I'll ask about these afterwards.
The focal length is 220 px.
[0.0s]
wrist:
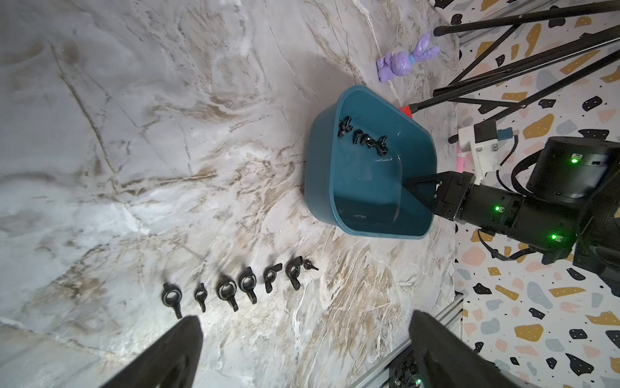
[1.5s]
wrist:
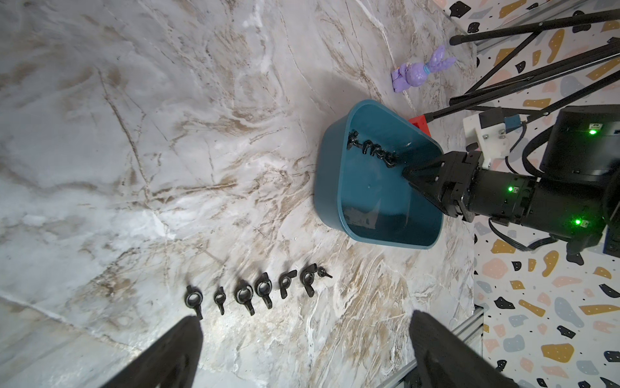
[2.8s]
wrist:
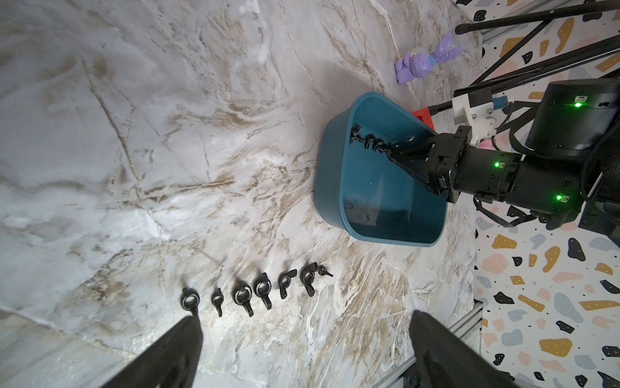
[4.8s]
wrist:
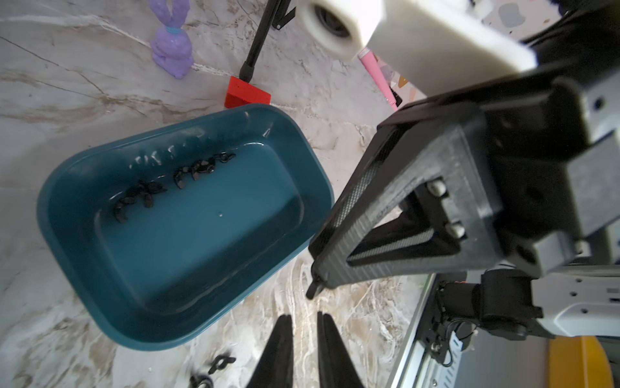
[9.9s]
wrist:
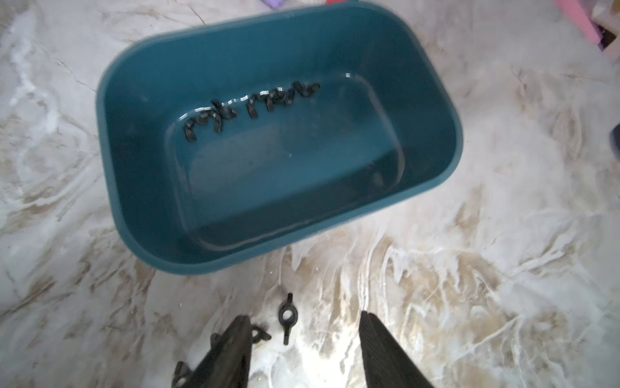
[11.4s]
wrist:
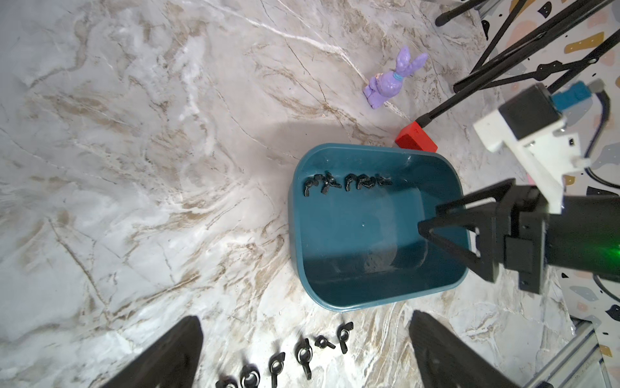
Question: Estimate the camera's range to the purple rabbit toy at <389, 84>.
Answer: 30.0 centimetres

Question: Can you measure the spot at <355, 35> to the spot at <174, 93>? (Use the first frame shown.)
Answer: 29.3 centimetres

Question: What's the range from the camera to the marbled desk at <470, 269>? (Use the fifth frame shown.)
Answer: 20.2 centimetres

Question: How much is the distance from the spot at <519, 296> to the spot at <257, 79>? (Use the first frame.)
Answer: 79.7 centimetres

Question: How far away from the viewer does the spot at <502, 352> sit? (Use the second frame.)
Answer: 61.9 centimetres

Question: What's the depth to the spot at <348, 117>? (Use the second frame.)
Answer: 24.8 centimetres

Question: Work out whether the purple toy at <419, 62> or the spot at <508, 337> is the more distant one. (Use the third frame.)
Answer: the spot at <508, 337>

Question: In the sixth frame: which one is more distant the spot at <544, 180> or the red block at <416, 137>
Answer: the red block at <416, 137>

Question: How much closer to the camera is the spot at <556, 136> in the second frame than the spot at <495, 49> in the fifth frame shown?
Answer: 6.6 centimetres

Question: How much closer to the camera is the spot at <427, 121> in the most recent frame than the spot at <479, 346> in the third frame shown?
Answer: 29.5 centimetres

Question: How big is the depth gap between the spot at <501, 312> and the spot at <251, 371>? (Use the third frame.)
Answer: 36.5 centimetres

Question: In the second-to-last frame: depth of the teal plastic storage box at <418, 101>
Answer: 18.3 centimetres

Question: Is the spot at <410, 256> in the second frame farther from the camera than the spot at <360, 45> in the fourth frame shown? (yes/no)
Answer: yes

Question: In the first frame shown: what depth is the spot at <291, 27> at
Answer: 27.5 centimetres

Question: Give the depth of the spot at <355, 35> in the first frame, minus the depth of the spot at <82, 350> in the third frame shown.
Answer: 17.8 centimetres

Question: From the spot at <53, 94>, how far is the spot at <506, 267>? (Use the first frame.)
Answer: 88.5 centimetres

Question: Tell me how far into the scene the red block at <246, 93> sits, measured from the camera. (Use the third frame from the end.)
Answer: 29.2 centimetres

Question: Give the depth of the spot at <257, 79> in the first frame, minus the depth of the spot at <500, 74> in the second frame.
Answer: -35.4 centimetres

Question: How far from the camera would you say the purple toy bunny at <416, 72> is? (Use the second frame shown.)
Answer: 35.0 centimetres

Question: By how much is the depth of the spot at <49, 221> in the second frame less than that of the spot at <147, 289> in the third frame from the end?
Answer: 5.0 centimetres

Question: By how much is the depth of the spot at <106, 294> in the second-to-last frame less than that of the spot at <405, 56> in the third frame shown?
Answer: 18.3 centimetres

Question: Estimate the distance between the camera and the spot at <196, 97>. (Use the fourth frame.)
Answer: 28.9 centimetres

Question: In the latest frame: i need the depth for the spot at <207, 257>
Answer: 23.6 centimetres

